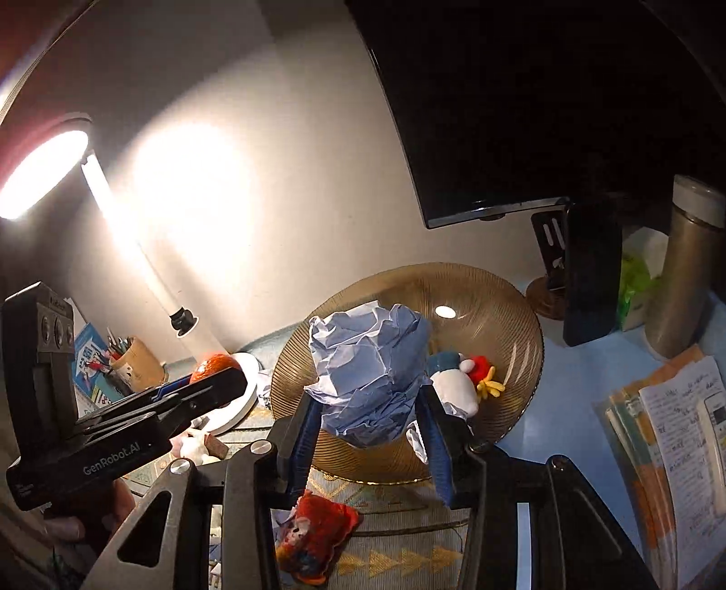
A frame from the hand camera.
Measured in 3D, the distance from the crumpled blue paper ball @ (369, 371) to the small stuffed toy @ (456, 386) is 16.2cm.
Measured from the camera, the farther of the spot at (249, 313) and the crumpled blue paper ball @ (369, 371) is the spot at (249, 313).
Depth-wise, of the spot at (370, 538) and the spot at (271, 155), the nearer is the spot at (370, 538).
